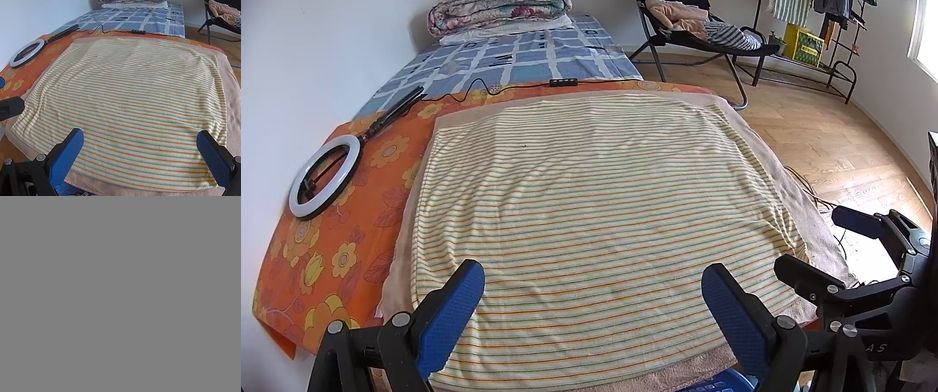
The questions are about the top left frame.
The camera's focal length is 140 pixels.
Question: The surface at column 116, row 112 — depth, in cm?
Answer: 29.7

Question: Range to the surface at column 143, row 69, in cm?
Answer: 38.1

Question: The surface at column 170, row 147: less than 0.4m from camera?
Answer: yes

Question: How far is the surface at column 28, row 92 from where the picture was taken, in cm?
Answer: 38.4

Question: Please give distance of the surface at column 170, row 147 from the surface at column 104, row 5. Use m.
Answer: 1.441

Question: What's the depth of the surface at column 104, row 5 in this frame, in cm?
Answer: 118.3

